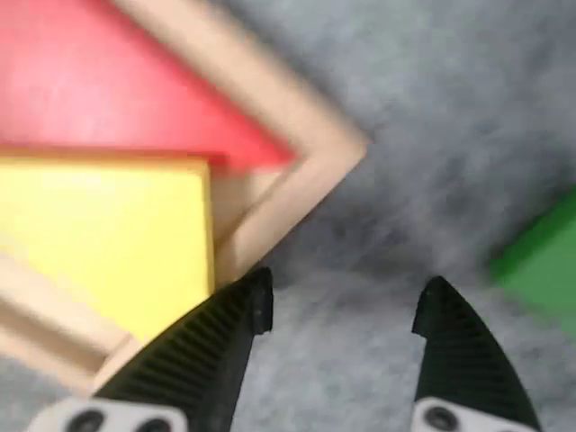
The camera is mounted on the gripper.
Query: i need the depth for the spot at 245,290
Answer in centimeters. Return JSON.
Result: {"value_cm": 11.5}
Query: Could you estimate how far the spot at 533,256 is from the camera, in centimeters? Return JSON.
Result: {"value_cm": 11.4}
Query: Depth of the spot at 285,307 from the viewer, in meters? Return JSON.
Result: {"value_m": 0.135}
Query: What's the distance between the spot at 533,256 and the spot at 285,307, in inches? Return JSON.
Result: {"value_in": 2.9}
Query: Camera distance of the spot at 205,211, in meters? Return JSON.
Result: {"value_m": 0.105}
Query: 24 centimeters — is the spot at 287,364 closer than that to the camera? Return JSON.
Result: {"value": true}
